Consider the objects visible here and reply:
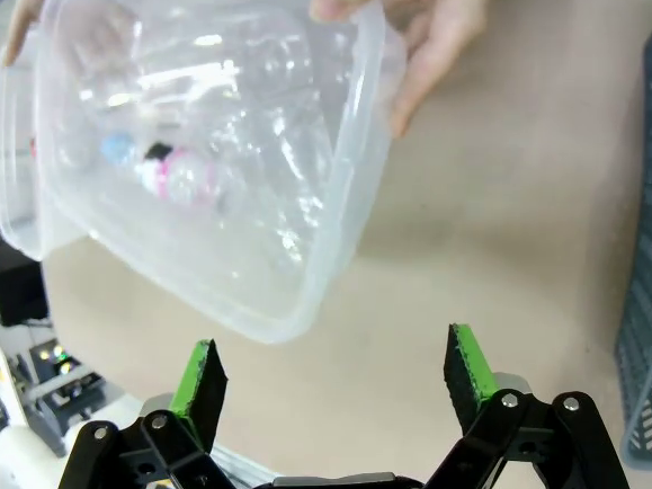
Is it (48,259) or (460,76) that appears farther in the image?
(48,259)

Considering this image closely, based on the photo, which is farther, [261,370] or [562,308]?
[261,370]

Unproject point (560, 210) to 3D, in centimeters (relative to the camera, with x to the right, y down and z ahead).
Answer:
(18.5, -2.7, 28.6)

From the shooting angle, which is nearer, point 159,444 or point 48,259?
point 159,444

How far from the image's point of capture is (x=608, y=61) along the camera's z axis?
0.240m

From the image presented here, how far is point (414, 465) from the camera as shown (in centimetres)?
39.6

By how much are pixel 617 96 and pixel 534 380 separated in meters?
0.252

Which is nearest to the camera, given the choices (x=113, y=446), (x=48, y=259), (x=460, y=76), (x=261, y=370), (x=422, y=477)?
(x=113, y=446)

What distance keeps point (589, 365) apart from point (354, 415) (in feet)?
0.812

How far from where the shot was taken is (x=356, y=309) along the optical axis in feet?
1.270

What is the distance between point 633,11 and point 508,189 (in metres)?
0.193

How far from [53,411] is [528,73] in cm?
267.4

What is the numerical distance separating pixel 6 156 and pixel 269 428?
1.893 ft

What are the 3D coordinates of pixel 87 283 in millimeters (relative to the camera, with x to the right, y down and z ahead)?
(-407, 66, 614)

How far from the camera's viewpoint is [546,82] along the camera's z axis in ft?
0.882

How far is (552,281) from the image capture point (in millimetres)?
299

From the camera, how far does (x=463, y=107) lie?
304 mm

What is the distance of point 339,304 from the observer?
1.296ft

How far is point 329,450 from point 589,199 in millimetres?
386

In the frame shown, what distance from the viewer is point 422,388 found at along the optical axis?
14.68 inches

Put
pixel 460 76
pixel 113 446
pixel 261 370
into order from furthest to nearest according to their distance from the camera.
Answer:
pixel 261 370
pixel 460 76
pixel 113 446

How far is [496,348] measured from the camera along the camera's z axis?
1.091 feet

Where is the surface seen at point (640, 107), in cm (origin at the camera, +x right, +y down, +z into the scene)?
(24.4, -10.6, 23.7)
